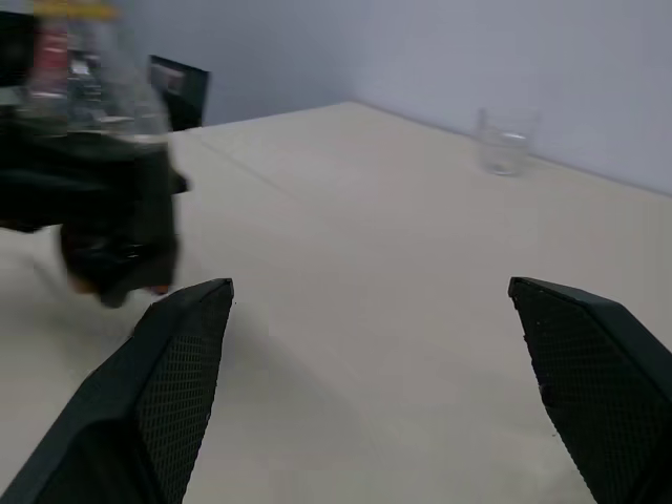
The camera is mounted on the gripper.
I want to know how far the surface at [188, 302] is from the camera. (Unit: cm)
8 centimeters.
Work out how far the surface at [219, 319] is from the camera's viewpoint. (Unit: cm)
9 centimeters.
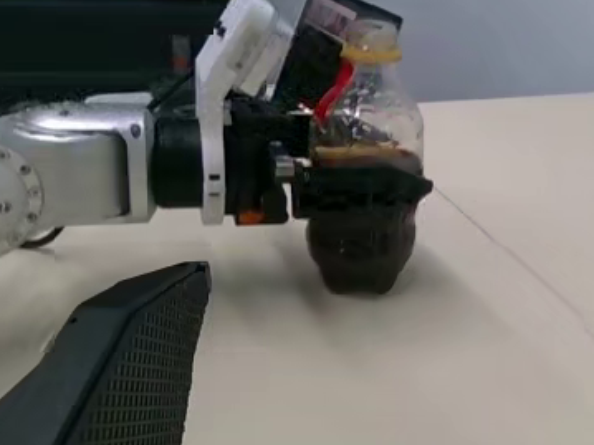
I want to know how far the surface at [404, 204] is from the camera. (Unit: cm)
35 centimeters.
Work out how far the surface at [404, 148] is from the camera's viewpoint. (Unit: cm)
35 centimeters.
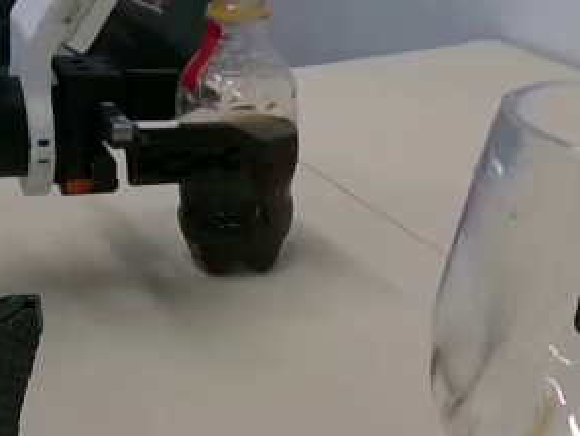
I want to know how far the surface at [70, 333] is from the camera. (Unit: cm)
37 centimeters.
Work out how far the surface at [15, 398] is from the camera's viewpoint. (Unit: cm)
9 centimeters.
